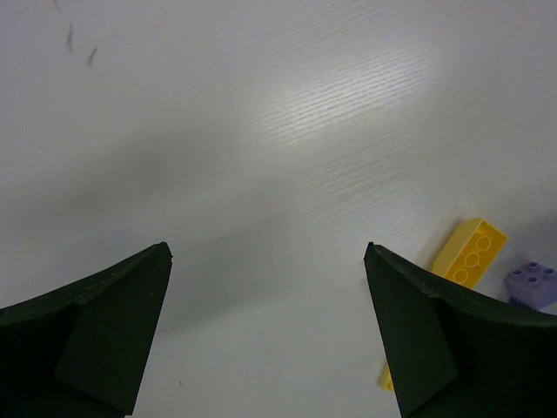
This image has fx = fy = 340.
Input: Looking at this photo, what's the depth of the yellow brick at pixel (470, 252)? In cm, please. Leave out the unit.
Output: 27.4
Input: Estimate depth: the spot at (459, 89). In cm, please. Leave out the unit.
Output: 26.8
Input: What is the Euclidean distance between the yellow brick at pixel (470, 252) and the spot at (27, 104)? In cm, please. Leave out the unit.
Output: 34.6
Input: Of the spot at (478, 204) and the spot at (27, 104), which one is farther from the camera?
Output: spot at (478, 204)
Input: Please estimate how far the spot at (421, 65) lies from the purple brick at pixel (533, 283). In cm, please. Leave out the unit.
Output: 20.0
